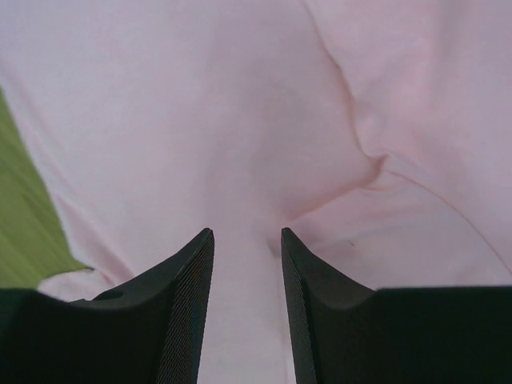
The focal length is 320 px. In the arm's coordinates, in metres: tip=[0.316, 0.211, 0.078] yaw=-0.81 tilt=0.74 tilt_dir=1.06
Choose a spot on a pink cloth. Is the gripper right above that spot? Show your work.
Pink cloth: pixel (347, 122)
Spot straight below the gripper: (272, 210)
Offset right in the picture ≈ 0.044 m
Offset up in the picture ≈ 0.053 m
Picture right, in the arm's axes = (cos(yaw), sin(yaw)) = (cos(-0.81), sin(-0.81)) = (0.689, -0.724)
Picture up, in the arm's axes = (-sin(yaw), cos(yaw)) = (0.724, 0.689)
Move = offset right · picture right + offset up · picture up = 0.044 · (0.689, -0.724) + 0.053 · (0.724, 0.689) = (0.069, 0.005) m
New position = tip + move = (0.316, 0.211) + (0.069, 0.005) = (0.385, 0.216) m
Length of the move = √(0.069² + 0.005²) = 0.069 m
Lined up (within 0.02 m)? 0.069 ≥ 0.02, so no
